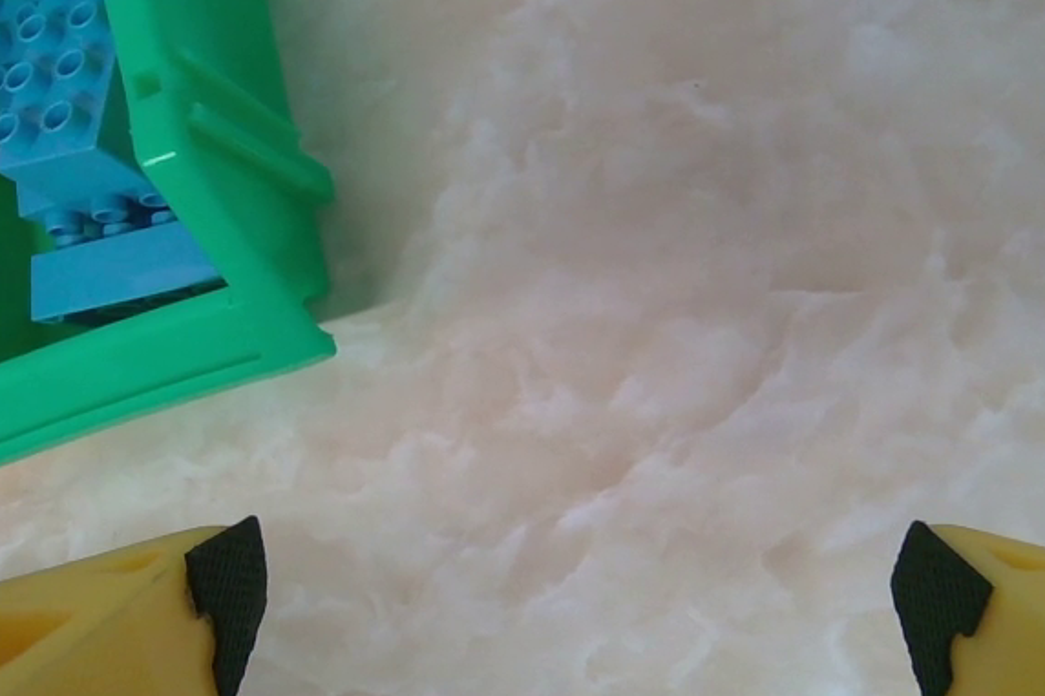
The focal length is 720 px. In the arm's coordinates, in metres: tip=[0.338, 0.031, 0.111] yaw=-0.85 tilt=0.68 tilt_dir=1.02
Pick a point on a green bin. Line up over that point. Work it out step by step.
Green bin: at (207, 156)
Where the gripper would land: (662, 495)
Error right in the picture ~ -0.090 m
Error up in the picture ~ 0.075 m
Picture right, in the arm's axes = (cos(yaw), sin(yaw)) = (cos(-0.85), sin(-0.85)) = (0.660, -0.751)
Picture up, in the arm's axes = (-sin(yaw), cos(yaw)) = (0.751, 0.660)
Move = error right * picture right + error up * picture up = -0.090 * (0.660, -0.751) + 0.075 * (0.751, 0.660) = (-0.003, 0.117) m
New position = tip + move = (0.338, 0.031) + (-0.003, 0.117) = (0.335, 0.148) m
Distance to move = sqrt((-0.003)**2 + 0.117**2) = 0.117 m
Lined up before moving (within 0.02 m)? 0.117 >= 0.02, so no
